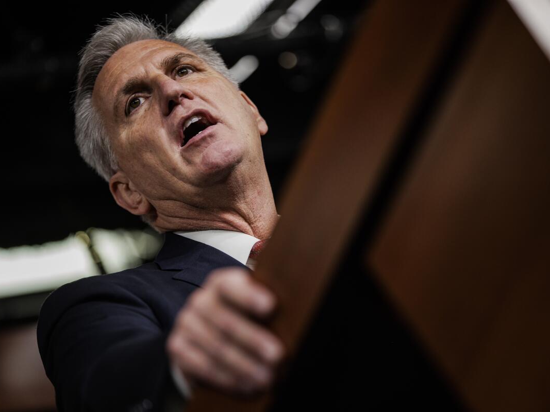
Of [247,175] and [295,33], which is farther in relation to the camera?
[295,33]

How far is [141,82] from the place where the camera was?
1593mm

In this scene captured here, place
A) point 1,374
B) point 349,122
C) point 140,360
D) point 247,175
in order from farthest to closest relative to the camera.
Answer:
point 1,374
point 247,175
point 140,360
point 349,122

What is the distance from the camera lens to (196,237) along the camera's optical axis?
147 cm

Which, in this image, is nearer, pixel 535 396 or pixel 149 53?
pixel 535 396

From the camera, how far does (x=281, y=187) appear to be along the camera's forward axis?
456 centimetres

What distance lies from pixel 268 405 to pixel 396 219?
0.18 metres

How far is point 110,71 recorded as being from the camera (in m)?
1.70

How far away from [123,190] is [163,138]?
291mm

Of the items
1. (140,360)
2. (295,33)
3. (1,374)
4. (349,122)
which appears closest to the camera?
(349,122)

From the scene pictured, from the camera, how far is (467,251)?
0.44 m

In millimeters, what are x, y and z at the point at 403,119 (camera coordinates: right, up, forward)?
(95, 64, 457)

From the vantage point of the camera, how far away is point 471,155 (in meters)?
0.45

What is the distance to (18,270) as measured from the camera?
4811 millimetres

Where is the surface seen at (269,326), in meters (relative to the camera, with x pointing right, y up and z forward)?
(0.00, -0.10, 0.50)

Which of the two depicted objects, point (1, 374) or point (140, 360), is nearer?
point (140, 360)

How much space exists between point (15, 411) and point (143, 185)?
3290mm

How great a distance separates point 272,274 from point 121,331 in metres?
0.35

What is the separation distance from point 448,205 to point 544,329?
0.11m

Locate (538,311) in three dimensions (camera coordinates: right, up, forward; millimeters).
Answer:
(176, -70, 416)

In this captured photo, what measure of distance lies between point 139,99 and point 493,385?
1324 millimetres

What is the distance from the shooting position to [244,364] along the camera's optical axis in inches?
19.5

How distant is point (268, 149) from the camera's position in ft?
14.0
